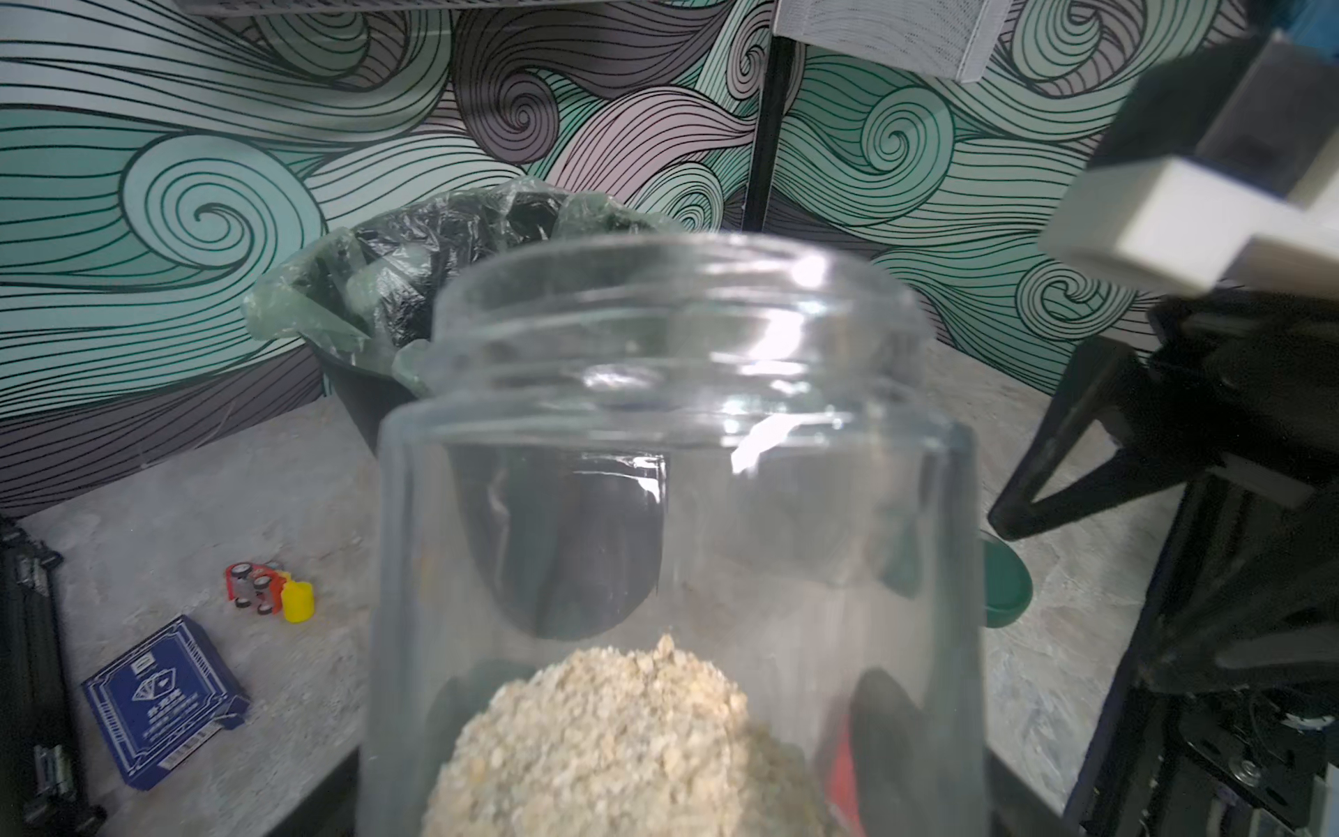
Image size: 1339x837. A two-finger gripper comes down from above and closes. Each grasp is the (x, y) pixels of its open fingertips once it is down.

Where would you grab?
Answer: [[223, 595], [330, 594]]

